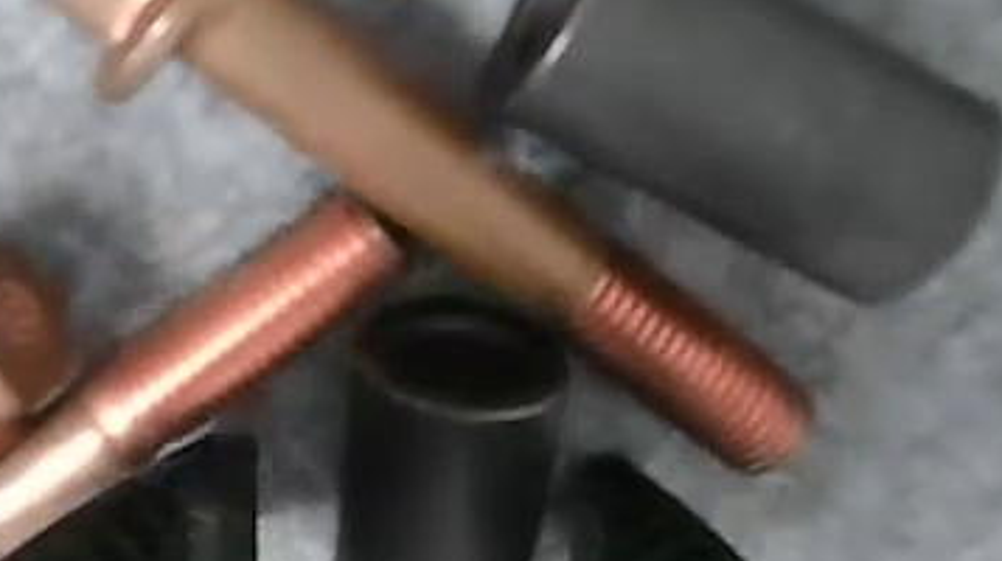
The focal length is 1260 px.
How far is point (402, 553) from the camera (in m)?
0.105
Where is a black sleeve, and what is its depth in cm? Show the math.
Position in the image: (444, 500)
Opposite edges: (340, 495), (543, 518)
Span in the image = √((543 - 340)² + (518 - 495)²) = 204 px
Actual span ≈ 1.7 cm
Distance = focal length × actual span / span in the image = 1260 × 1.7 / 204 = 10.5 cm
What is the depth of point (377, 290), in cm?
10.5
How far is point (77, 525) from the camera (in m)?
0.110
